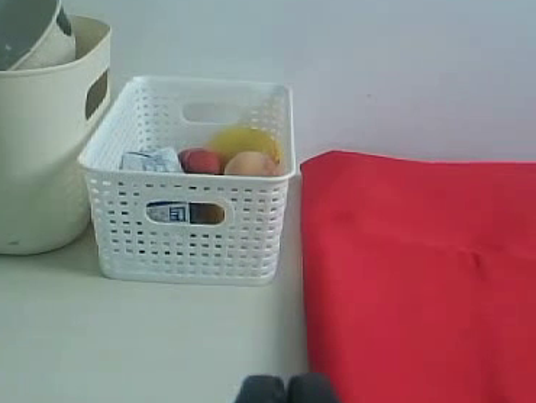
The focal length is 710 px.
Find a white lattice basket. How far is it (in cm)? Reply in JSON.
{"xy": [178, 112], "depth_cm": 66.2}
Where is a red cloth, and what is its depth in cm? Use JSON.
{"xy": [526, 332], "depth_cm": 46.7}
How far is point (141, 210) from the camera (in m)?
0.482
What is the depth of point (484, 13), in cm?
62.9
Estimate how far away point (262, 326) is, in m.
0.472
